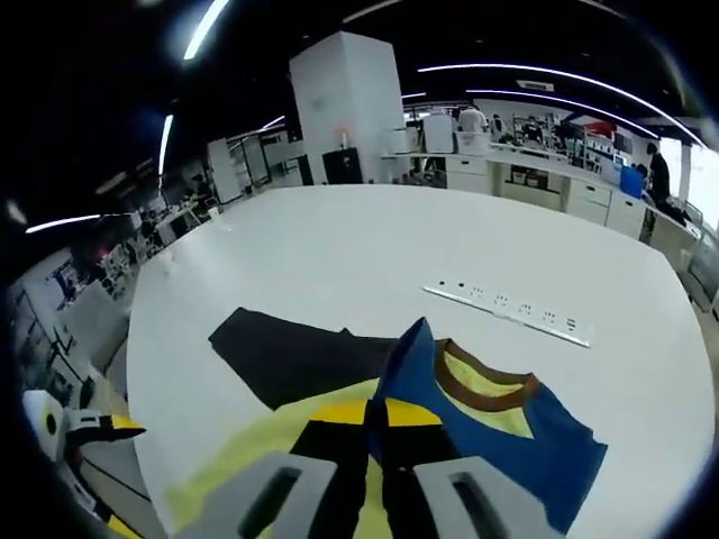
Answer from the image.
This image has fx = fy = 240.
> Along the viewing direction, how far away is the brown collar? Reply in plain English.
The brown collar sits about 225mm away.
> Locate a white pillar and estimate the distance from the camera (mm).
<354, 107>, 1971mm
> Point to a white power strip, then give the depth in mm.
<507, 305>, 325mm
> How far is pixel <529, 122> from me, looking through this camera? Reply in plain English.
Looks like 3545mm.
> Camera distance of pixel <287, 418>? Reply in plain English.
That's 231mm.
